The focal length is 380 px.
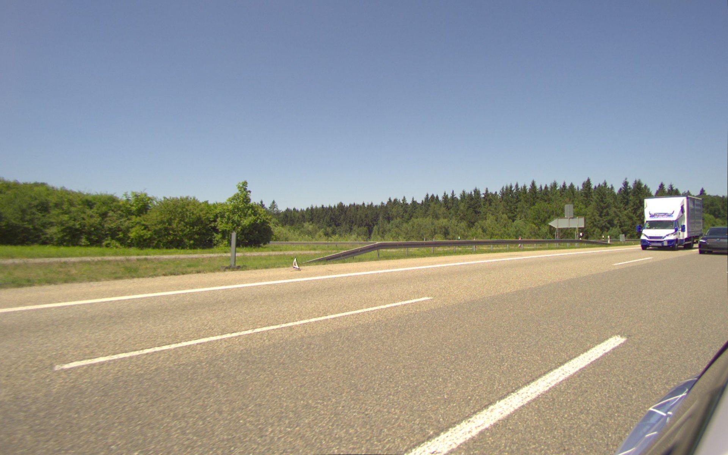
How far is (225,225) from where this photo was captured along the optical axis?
25565 millimetres

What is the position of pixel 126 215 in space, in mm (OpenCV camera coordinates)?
(-16267, -515, 26337)

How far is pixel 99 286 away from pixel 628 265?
679 inches

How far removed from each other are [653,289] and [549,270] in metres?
3.58

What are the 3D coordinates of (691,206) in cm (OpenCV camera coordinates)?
(2401, -115, 2719)

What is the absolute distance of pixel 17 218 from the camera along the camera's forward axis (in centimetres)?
2357

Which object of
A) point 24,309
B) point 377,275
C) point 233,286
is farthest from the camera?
point 377,275

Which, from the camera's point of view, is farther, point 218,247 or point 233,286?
point 218,247

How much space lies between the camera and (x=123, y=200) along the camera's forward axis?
26192 mm

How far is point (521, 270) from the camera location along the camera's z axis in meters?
12.7

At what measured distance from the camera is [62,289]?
28.2 feet

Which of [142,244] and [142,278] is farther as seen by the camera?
[142,244]

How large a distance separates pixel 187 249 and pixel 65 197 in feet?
29.2

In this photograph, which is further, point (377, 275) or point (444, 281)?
point (377, 275)

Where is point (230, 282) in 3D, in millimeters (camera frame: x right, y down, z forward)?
(-3350, 1478, 9800)

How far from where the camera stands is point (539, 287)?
9.15m

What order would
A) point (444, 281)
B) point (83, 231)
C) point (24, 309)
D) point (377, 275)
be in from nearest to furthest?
point (24, 309)
point (444, 281)
point (377, 275)
point (83, 231)

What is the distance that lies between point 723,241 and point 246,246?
29.4m

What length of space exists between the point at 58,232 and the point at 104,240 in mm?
2421

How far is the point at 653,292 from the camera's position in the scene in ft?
28.2

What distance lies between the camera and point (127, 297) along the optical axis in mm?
7758

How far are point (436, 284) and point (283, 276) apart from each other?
4.44 metres

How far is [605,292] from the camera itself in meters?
8.44
